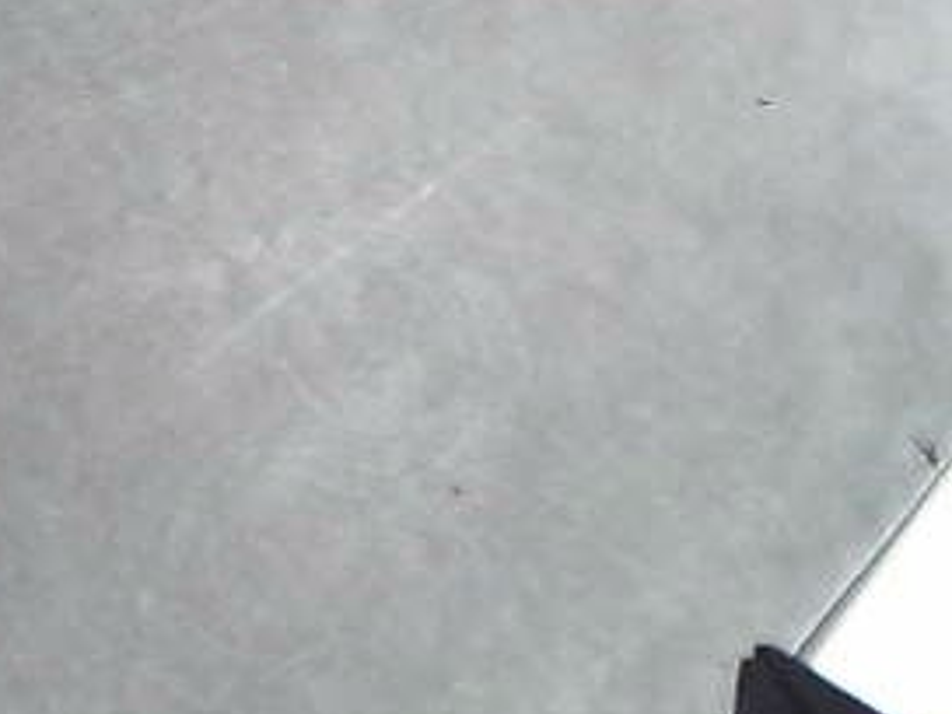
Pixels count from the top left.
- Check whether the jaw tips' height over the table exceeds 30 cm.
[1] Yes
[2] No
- [2]
